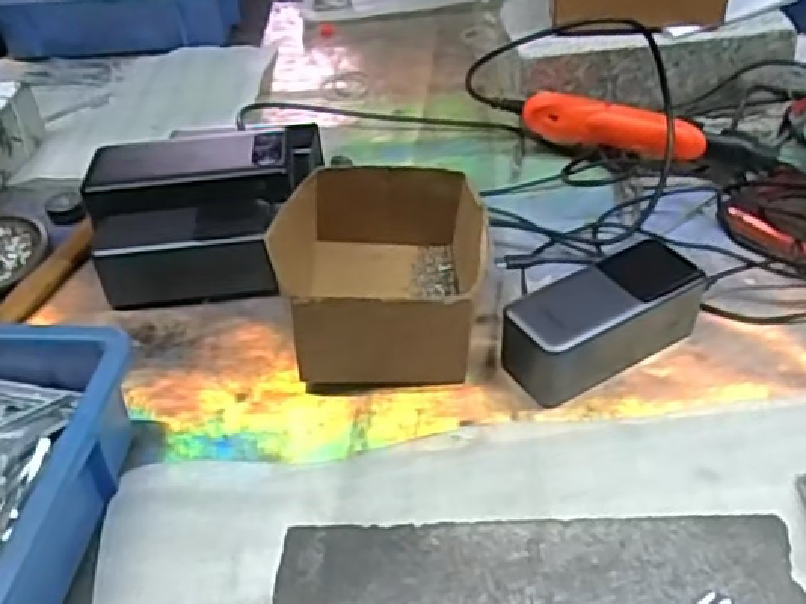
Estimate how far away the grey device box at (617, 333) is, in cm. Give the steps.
Edge pixels: (503, 370), (701, 269)
True size: about 14.3 cm
Size in the image = sqrt((701 - 503)^2 + (370 - 269)^2) = 222 px
Focal length: about 840 px
Depth = focal length * true size / size in the image = 840 * 14.3 / 222 = 54.1 cm
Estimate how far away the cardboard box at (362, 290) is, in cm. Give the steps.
Edge pixels: (266, 252), (488, 252)
True size: about 14.9 cm
Size in the image = 488 - 266 = 222 px
Depth = focal length * true size / size in the image = 840 * 14.9 / 222 = 56.4 cm
